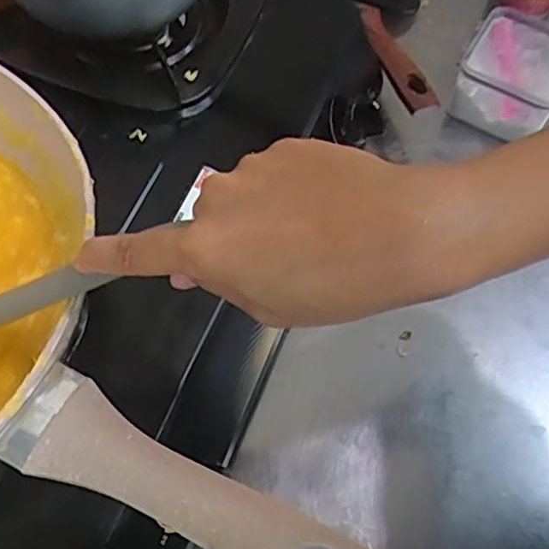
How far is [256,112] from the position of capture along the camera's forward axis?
0.635m

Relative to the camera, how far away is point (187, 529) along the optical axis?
255mm

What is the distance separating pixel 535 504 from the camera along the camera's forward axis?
0.490 meters

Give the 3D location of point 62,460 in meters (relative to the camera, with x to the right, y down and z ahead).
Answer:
(-0.095, 0.084, 0.275)

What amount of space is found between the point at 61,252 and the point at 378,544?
1.061 feet

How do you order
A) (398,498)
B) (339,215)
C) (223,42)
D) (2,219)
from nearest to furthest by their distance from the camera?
(339,215) → (2,219) → (398,498) → (223,42)

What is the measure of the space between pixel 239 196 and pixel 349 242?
0.149ft

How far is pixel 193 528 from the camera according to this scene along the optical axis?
254 mm

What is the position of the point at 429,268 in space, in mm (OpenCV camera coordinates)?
(53, -2, 215)

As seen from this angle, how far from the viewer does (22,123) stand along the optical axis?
381 millimetres

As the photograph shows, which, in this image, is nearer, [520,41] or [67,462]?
[67,462]

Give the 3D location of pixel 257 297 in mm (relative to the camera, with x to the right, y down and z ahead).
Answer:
(-6, 9, 231)

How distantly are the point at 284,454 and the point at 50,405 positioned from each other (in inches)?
9.07

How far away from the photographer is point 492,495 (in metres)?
0.490

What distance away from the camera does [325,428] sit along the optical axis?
50.5 centimetres

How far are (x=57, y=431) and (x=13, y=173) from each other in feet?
0.646

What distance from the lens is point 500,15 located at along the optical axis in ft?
2.168

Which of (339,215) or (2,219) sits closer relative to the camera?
(339,215)

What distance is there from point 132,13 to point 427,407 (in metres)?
0.408

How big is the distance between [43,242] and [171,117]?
0.687ft

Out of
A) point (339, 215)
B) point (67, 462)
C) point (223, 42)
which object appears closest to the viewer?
point (339, 215)

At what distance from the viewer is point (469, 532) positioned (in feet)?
1.578

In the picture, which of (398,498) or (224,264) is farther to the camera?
(398,498)
